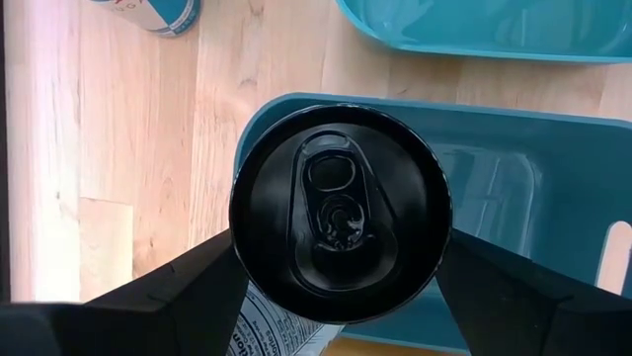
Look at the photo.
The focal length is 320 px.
Q1. Measured only along the gripper's pointing direction, how far away from the fingertips is the silver soda can @ 165,16 (metres)?
A1. 0.133

Q2. So is the silver soda can @ 165,16 left of the fingers, or right of them?
A2. left

Q3. Quick one: lateral offset from the jaws to the teal tray @ 536,166 (metres)? Use signs: + is right.
A3. 0.137

Q4. How far away does the teal tray @ 536,166 sit from the point where this was shot (metres)?
A4. 0.214

